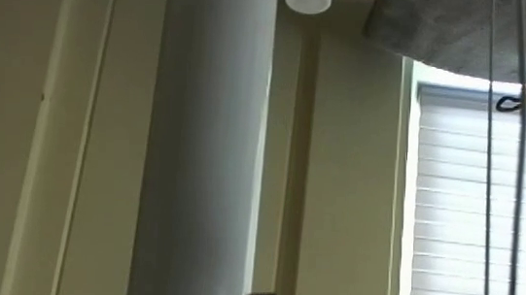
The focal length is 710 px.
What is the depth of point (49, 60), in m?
0.875
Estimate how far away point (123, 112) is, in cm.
87.8
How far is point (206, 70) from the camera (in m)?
0.223
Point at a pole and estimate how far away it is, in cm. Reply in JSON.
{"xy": [205, 139], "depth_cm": 21.7}
